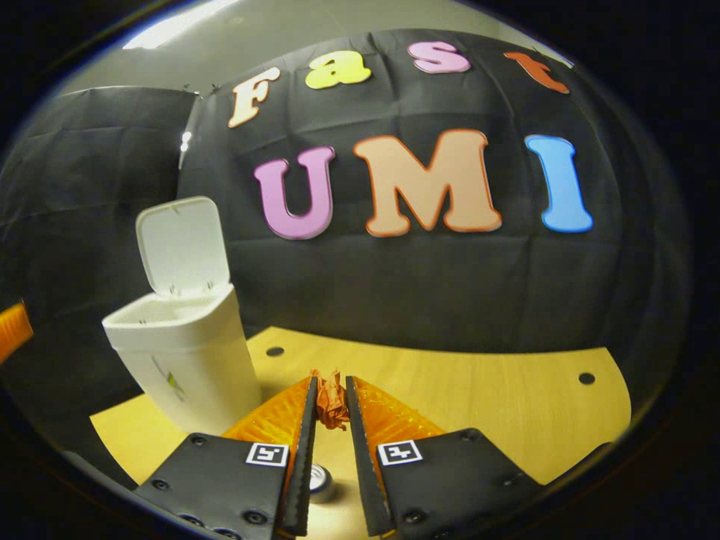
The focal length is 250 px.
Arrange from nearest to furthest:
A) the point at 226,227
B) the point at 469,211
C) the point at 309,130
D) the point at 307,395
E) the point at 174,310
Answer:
the point at 307,395 < the point at 174,310 < the point at 469,211 < the point at 309,130 < the point at 226,227

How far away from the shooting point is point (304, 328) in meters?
0.803

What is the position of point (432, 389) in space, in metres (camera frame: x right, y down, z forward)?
(0.164, 0.282, 0.455)

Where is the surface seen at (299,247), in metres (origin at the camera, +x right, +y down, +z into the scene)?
(-0.183, -0.081, 0.743)

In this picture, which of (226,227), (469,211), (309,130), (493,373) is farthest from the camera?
(226,227)

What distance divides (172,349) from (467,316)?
2.161ft

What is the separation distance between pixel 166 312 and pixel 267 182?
1.837 ft

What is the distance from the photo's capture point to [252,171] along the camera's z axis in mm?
741

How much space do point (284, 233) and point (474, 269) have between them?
56.7 centimetres

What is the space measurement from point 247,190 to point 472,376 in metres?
0.924

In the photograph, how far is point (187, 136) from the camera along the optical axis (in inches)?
31.81

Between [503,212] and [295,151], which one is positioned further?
[295,151]

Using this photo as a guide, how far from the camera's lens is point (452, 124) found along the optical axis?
20.96 inches

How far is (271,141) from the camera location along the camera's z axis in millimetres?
697

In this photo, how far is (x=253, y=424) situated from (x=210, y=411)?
0.284 m

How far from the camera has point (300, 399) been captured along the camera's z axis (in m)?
0.107

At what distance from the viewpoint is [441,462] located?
51 millimetres

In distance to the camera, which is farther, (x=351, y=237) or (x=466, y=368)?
(x=351, y=237)

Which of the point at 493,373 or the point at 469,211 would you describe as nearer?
the point at 493,373

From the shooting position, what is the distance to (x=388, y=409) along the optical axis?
0.100 metres

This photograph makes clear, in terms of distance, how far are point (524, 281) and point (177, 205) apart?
81.0 cm

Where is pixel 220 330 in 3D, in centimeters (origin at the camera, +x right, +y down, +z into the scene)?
(-17.8, 8.5, 27.2)

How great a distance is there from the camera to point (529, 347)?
56.4 centimetres
